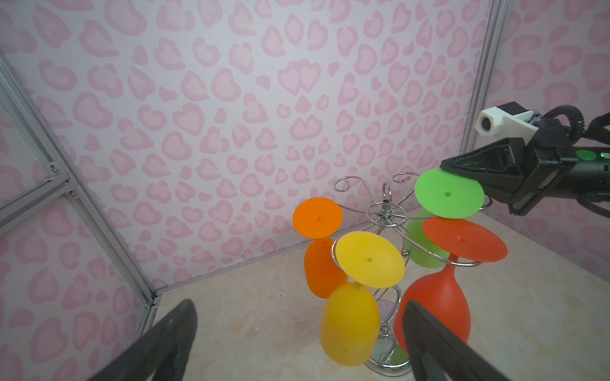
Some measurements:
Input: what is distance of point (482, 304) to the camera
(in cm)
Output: Roughly 50.5 centimeters.
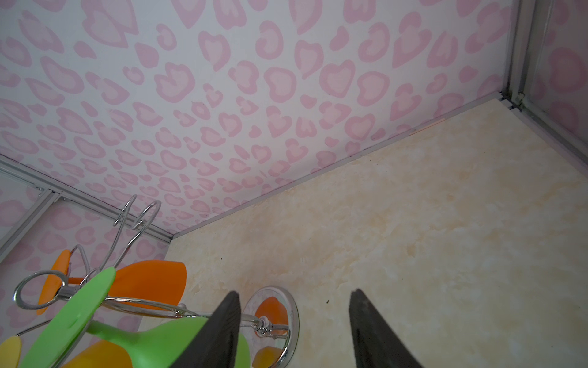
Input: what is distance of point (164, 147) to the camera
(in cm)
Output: Roughly 57.2 centimeters.
